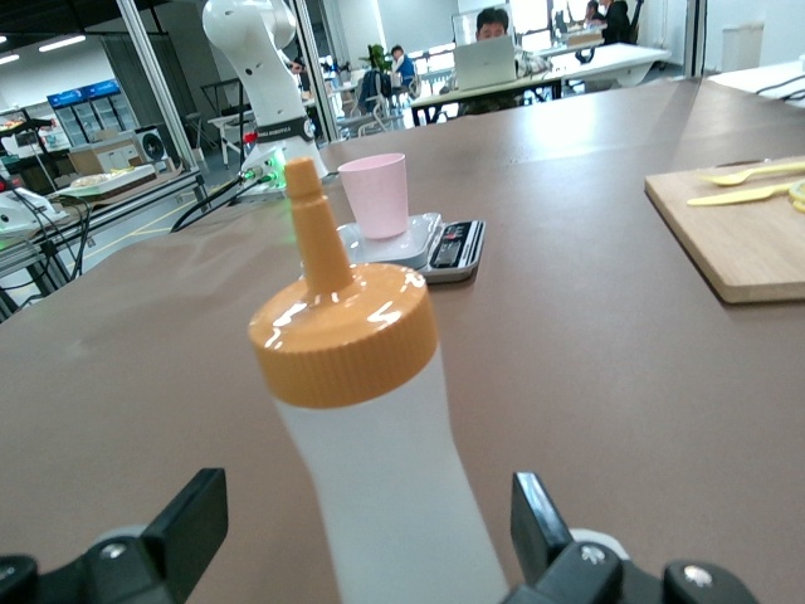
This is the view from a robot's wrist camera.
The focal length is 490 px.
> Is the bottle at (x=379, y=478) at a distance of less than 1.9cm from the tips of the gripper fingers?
Nope
